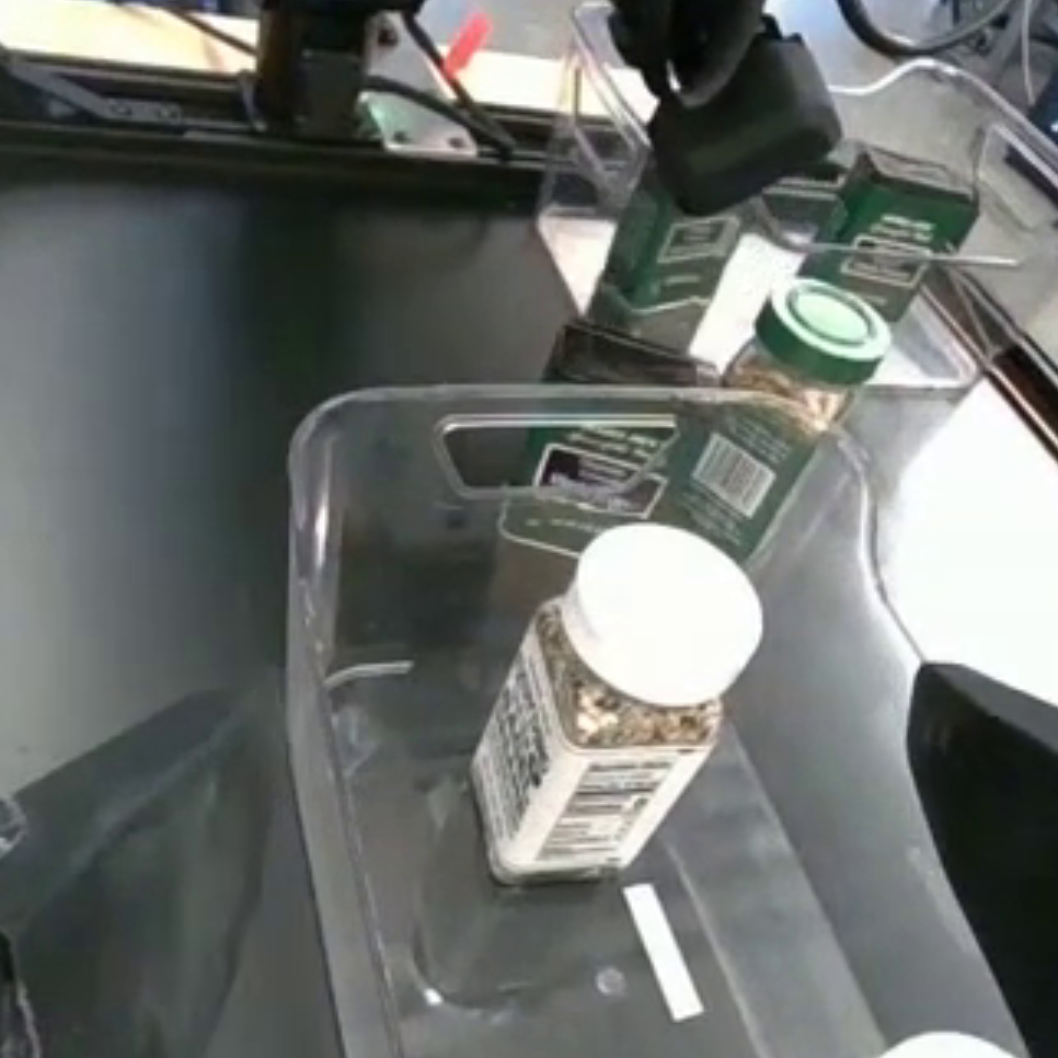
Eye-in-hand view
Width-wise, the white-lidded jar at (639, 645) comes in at 54 mm.
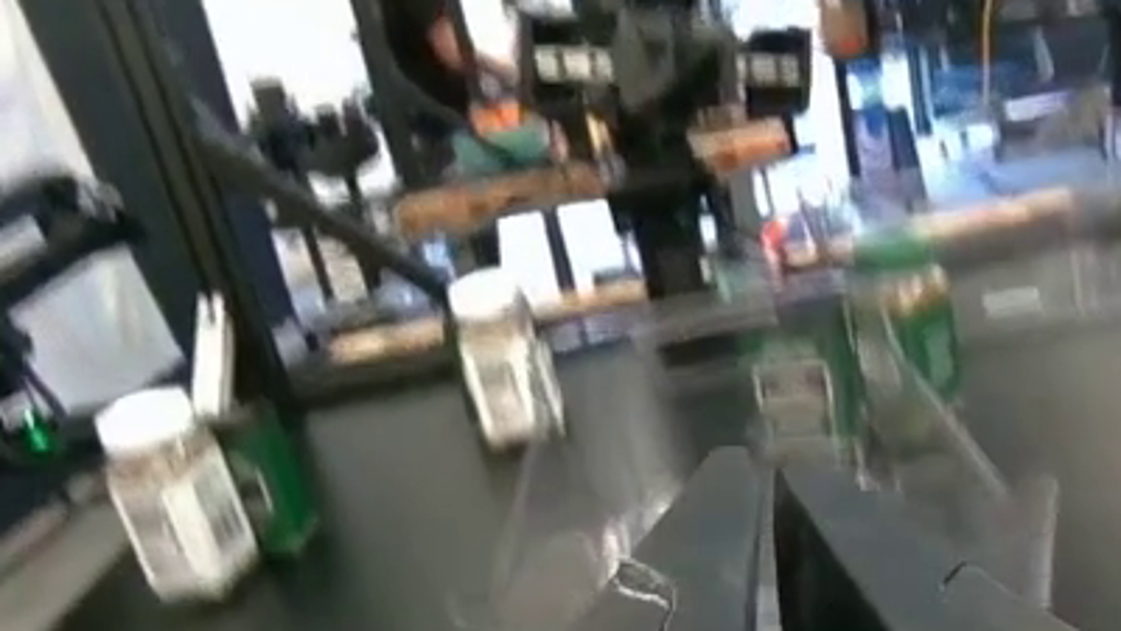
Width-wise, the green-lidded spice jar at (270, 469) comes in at 34 mm.
